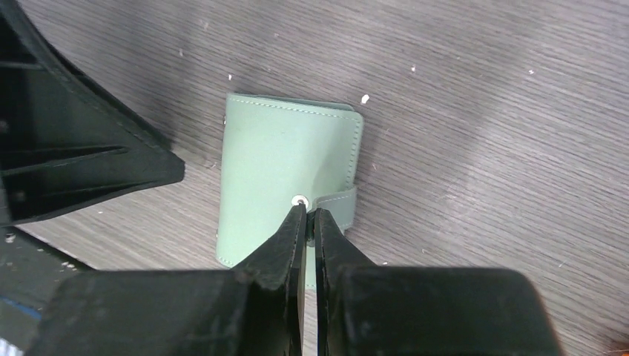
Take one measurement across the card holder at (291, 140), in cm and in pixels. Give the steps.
Physical size ~ 8.1 cm
Opposite edges: (221, 179), (356, 190)
Size in pixels = sqrt((356 - 221)**2 + (190 - 179)**2) = 135 px
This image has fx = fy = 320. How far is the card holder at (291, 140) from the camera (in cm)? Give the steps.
Distance = focal length * physical size / size in pixels = 320 * 8.1 / 135 = 19.2 cm
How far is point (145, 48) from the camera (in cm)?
19.7
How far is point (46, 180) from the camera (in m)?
0.14
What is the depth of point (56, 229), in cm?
24.3
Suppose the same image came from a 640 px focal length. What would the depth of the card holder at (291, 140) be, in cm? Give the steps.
Distance = focal length * physical size / size in pixels = 640 * 8.1 / 135 = 38.4 cm
